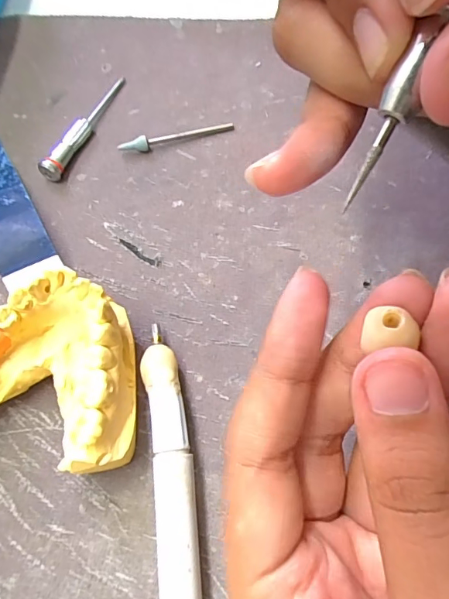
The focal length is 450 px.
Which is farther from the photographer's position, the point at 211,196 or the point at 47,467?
the point at 211,196

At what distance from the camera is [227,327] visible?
0.16m

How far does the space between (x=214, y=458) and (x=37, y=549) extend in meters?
0.06

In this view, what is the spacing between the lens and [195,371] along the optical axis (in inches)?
6.17

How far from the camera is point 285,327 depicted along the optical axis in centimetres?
9.8

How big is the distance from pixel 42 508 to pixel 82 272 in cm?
8.2

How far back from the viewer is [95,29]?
0.721 ft

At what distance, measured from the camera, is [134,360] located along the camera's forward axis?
15.1 cm

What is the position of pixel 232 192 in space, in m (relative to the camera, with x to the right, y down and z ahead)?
(0.003, -0.043, 0.184)

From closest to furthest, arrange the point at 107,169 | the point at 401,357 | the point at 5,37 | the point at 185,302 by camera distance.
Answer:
the point at 401,357, the point at 185,302, the point at 107,169, the point at 5,37

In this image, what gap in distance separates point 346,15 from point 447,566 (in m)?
0.10

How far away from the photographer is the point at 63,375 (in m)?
0.14

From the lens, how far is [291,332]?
0.10m

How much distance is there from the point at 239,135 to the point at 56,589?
0.579ft

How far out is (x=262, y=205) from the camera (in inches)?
7.15

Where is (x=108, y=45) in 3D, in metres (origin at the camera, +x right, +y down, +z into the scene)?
(-0.055, -0.121, 0.215)

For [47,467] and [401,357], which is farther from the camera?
[47,467]

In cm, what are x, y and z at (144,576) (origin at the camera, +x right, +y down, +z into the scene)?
(-2.4, 8.2, 13.4)

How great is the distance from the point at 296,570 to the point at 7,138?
0.20 metres

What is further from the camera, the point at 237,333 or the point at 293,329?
the point at 237,333

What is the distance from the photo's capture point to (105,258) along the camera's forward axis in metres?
0.17

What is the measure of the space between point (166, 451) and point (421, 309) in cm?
8.5

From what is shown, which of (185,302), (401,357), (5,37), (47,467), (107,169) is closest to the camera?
(401,357)
